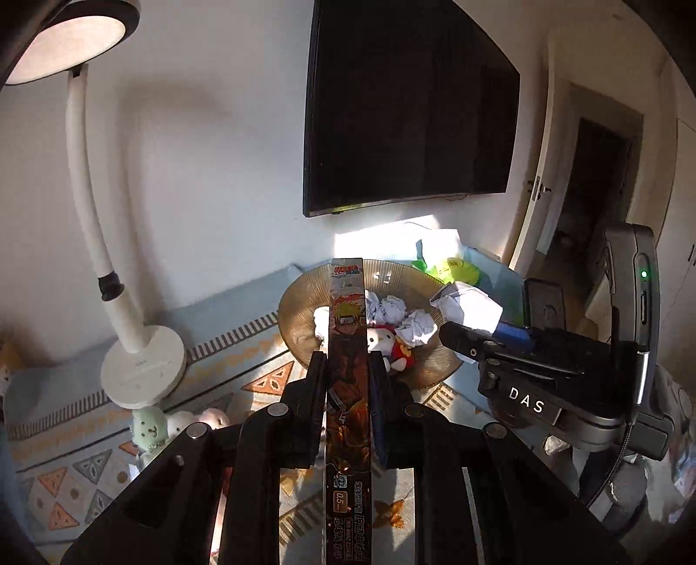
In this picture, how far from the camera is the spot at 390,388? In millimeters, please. 87 mm
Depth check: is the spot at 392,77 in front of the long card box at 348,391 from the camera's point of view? No
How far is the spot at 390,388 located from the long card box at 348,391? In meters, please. 0.020 m
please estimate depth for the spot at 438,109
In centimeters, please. 44.9 cm
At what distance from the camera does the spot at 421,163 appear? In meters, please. 0.494 m
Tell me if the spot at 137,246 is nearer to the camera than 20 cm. No
